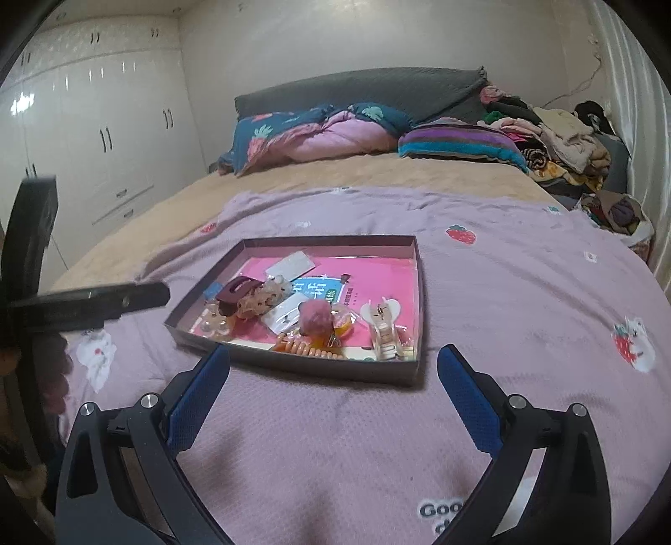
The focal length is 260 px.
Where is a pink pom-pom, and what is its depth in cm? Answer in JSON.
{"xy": [315, 320], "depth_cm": 24.1}
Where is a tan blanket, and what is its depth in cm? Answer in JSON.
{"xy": [115, 258], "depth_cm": 64.9}
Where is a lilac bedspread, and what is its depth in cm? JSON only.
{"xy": [292, 462], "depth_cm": 16.7}
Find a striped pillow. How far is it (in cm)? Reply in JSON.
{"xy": [446, 137], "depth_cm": 95.6}
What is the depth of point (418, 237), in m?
0.426
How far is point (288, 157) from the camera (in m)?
1.282
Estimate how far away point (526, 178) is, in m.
0.724
